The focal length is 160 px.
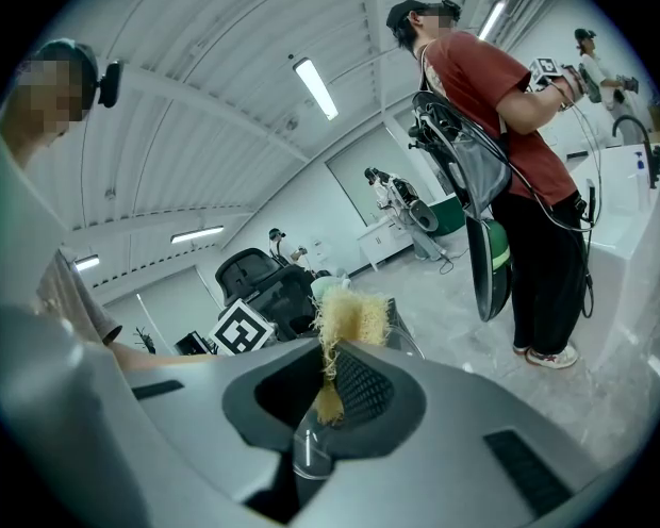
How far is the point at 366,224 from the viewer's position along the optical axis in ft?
11.11

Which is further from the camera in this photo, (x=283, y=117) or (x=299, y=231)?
(x=299, y=231)

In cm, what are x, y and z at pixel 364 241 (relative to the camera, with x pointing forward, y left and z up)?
(291.5, -64.2, 42.5)

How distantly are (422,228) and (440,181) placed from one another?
5.951 ft

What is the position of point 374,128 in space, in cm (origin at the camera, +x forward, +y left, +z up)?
(271.3, -93.2, 288.5)

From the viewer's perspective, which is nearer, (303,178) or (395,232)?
(395,232)

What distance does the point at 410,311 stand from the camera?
4.747ft

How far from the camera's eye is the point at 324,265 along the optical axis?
3.82 meters

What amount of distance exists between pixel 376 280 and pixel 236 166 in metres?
3.01

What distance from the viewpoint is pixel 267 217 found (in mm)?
3870

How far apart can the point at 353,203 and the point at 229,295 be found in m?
3.16

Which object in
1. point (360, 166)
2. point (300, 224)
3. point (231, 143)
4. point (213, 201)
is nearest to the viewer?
point (231, 143)

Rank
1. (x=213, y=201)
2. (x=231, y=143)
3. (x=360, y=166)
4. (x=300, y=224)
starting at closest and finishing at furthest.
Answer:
(x=231, y=143)
(x=213, y=201)
(x=360, y=166)
(x=300, y=224)

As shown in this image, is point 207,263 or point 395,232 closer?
point 395,232

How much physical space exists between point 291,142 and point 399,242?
105.03 inches

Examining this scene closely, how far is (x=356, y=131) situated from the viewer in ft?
9.11

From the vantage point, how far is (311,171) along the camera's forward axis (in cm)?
328.6

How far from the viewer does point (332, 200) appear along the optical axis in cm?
337.6

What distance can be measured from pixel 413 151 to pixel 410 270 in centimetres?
243.7

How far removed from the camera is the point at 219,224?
11.381 ft

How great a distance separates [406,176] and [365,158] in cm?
93.8

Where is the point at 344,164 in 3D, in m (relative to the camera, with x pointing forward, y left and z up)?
(3.131, -0.307, 2.163)

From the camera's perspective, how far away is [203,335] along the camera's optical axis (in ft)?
10.75
